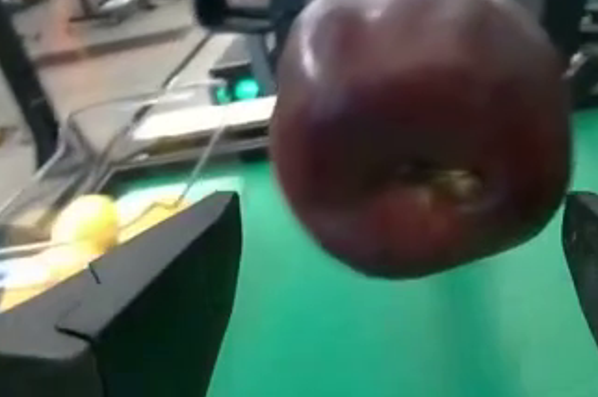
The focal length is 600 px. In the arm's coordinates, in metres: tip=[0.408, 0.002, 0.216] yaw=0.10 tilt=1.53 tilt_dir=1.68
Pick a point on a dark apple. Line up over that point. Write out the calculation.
Dark apple: pixel (418, 128)
Where the gripper would land: (410, 223)
Gap right in the picture ≈ 0.005 m
Gap up in the picture ≈ -0.002 m
Picture right, in the arm's axes = (cos(yaw), sin(yaw)) = (cos(0.10), sin(0.10)) = (0.995, 0.100)
Picture up, in the arm's axes = (-sin(yaw), cos(yaw)) = (-0.100, 0.995)
Move = gap right × picture right + gap up × picture up = 0.005 × (0.995, 0.100) + (-0.002) × (-0.100, 0.995) = (0.005, -0.001) m
New position = tip + move = (0.408, 0.002) + (0.005, -0.001) = (0.413, 0.001) m
Length of the move = √(0.005² + (-0.001)²) = 0.005 m
Lined up to begin with (within 0.02 m)? 0.005 < 0.02, so yes
